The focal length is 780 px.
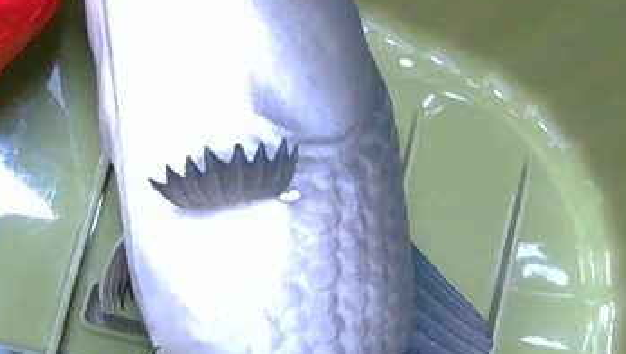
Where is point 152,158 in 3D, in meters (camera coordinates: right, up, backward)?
(-0.022, 0.002, -0.109)

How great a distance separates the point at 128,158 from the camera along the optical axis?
4.34 inches

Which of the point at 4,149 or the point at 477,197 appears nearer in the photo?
the point at 4,149

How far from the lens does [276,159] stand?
11.0 cm

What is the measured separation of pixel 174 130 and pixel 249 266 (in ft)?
0.071

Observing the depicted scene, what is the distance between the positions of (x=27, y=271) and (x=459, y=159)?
3.85 inches

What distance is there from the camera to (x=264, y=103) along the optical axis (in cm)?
10.9

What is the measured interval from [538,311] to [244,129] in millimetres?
110

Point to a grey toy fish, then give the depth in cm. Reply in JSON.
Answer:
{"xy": [273, 206], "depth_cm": 11.1}

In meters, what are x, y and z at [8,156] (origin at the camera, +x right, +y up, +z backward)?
(-0.059, 0.004, -0.151)

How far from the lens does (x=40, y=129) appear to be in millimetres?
154

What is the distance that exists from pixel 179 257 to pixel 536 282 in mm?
108

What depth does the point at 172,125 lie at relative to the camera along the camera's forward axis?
0.108m

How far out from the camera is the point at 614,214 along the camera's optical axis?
192 mm

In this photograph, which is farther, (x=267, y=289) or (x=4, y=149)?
(x=4, y=149)

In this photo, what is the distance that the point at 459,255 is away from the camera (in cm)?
18.0

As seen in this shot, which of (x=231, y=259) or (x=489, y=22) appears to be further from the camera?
(x=489, y=22)

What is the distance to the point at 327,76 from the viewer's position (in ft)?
0.374
